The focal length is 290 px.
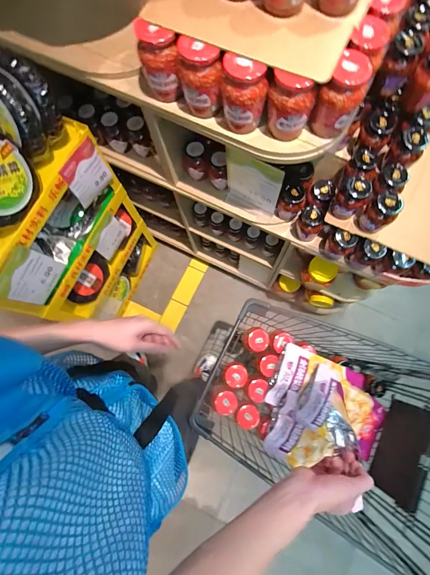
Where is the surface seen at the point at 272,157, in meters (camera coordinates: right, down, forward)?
(0.120, -0.264, 0.569)

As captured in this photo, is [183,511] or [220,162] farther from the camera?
[183,511]

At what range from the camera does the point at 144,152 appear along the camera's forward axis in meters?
0.89

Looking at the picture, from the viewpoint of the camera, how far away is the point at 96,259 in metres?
1.23

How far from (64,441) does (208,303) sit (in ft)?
4.16

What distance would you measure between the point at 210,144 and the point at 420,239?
0.73 meters

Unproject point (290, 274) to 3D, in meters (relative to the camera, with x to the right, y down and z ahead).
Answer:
(0.305, -0.059, 1.122)

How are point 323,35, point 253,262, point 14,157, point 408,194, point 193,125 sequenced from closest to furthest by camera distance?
1. point 323,35
2. point 193,125
3. point 14,157
4. point 408,194
5. point 253,262

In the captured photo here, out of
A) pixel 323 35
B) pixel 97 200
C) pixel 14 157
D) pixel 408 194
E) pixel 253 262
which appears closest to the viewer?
pixel 323 35

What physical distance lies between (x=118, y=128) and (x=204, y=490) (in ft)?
5.01

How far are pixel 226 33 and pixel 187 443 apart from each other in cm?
89.0

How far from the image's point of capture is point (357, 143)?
2.268 feet

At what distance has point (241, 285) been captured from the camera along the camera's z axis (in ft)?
5.05

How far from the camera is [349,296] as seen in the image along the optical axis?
1.09 metres

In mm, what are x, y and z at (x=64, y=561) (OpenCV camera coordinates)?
(-110, 203, 228)

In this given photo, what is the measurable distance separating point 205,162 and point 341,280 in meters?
0.68

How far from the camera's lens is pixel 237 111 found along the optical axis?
499mm

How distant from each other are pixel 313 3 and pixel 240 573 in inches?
33.51

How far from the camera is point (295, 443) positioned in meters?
0.85

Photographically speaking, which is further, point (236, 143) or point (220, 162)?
point (220, 162)

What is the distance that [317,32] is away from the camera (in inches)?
18.05

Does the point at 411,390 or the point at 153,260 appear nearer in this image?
the point at 411,390

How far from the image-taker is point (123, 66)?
60.6cm
